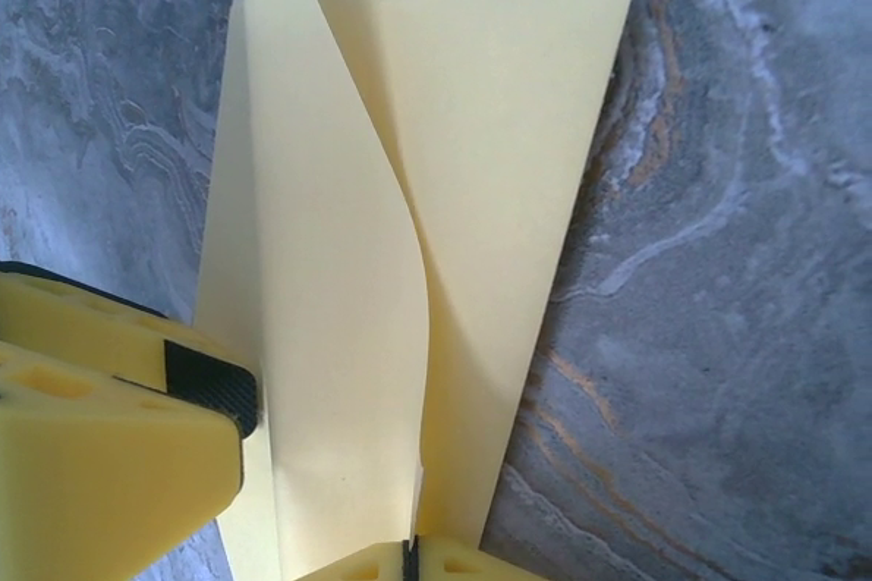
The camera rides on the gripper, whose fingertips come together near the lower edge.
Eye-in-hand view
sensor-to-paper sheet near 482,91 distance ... 83mm
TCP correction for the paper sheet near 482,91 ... right by 10mm and up by 71mm
